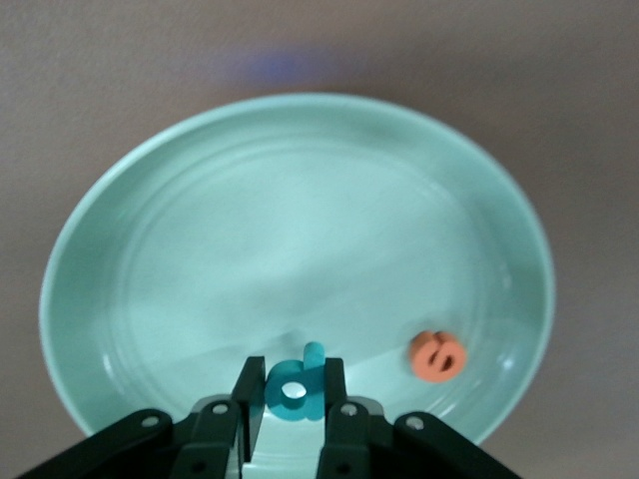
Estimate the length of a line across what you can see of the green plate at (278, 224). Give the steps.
Actual size ≈ 18.6 cm
Edges: (50, 259), (551, 271)
Apparent size = √((551 - 50)² + (271 - 259)²) = 501 px
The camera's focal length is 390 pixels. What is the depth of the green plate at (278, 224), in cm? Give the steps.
Distance from the camera = focal length · actual size / apparent size = 390 · 18.6 / 501 = 14.5 cm
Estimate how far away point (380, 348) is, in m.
0.184
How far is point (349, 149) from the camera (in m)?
0.142
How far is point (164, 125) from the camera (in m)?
0.138
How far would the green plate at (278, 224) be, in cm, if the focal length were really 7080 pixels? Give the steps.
Distance from the camera = focal length · actual size / apparent size = 7080 · 18.6 / 501 = 262.9 cm
